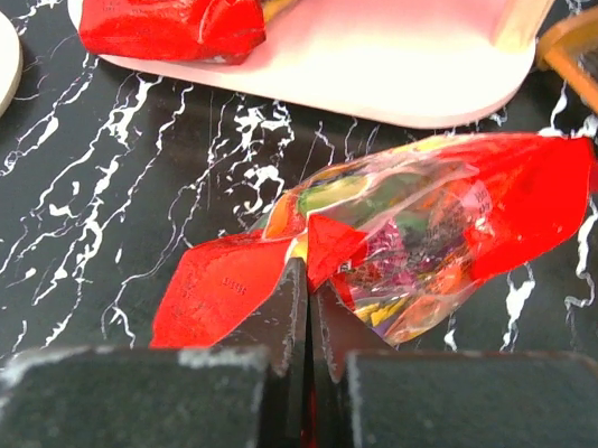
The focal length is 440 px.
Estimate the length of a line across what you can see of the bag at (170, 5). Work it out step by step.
Real size ~ 15.0 cm
Opposite edges: (83, 5), (288, 5)
Apparent size = 288 - 83 = 205 px
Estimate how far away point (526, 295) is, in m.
0.28
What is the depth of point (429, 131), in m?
0.34
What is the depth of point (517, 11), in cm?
30.5
